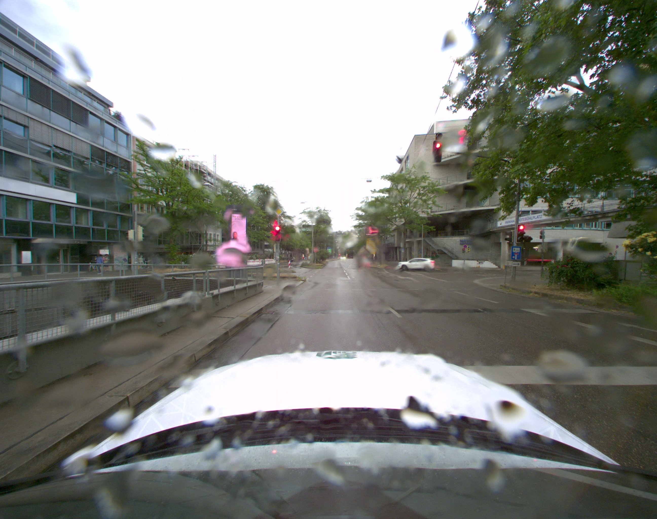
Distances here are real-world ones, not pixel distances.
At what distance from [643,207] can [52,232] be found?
4318cm

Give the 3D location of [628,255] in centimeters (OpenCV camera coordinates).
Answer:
(910, -9, 756)

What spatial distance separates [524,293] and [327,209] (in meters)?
40.1

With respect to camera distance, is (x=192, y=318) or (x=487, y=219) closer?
(x=192, y=318)

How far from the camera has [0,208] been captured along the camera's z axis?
17.2m

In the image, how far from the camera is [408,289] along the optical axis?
472 inches

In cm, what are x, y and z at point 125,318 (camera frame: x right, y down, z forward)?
(-315, 90, 372)

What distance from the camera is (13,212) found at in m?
18.7

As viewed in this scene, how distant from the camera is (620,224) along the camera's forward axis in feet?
64.5

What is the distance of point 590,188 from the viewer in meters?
13.9

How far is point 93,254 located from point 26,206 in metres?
5.32

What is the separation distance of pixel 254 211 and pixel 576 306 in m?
53.1

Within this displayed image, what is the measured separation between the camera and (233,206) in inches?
651

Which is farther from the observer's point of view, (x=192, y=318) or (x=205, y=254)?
(x=205, y=254)

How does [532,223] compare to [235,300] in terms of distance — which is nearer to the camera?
[235,300]

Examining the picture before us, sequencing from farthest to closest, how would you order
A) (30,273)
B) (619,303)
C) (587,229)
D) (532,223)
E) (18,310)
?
(587,229)
(532,223)
(30,273)
(619,303)
(18,310)

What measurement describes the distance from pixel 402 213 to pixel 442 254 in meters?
16.2

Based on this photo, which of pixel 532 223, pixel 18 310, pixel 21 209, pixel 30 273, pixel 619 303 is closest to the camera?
pixel 18 310

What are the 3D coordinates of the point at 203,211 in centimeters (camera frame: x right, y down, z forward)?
(-1568, -558, 2985)

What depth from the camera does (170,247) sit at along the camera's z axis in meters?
28.2

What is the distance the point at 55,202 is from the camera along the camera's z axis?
20.5 metres

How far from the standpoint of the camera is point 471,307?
7.38 metres

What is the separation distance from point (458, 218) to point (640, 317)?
4323 centimetres
